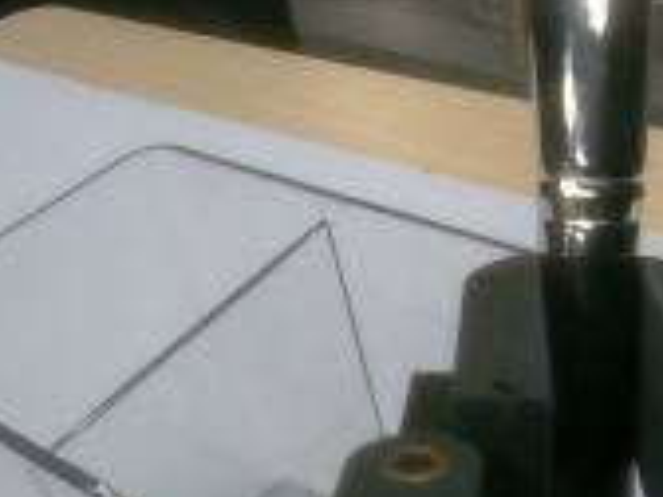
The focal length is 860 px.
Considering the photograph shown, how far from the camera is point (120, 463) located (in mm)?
130

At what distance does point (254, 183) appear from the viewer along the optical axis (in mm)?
157

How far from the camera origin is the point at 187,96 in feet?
1.539

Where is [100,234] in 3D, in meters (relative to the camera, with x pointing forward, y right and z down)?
(0.166, -0.040, -0.002)

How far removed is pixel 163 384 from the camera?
5.19 inches

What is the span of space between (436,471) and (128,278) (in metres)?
0.116

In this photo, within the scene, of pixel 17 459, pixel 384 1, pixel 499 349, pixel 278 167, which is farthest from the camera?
pixel 384 1

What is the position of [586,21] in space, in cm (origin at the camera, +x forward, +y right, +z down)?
(8.5, 2.6, -2.3)

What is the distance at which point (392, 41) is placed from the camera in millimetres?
2105

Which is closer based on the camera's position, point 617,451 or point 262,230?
point 617,451

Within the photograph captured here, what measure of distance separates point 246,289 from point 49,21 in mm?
493

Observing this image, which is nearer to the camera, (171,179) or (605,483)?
(605,483)

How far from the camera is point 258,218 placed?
6.41 inches

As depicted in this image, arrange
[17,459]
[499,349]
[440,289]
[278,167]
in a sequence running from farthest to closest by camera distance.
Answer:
[278,167], [440,289], [17,459], [499,349]

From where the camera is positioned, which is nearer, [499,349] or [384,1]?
[499,349]

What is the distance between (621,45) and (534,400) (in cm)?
3.9

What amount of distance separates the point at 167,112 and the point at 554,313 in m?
0.342

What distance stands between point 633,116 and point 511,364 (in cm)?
3.2

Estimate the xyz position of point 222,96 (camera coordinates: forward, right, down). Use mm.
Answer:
(462, -52, -78)

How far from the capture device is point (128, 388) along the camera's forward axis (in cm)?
12.8

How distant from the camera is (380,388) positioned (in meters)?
0.172

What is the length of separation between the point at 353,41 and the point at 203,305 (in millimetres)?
2033

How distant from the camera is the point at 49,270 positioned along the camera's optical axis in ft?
0.528
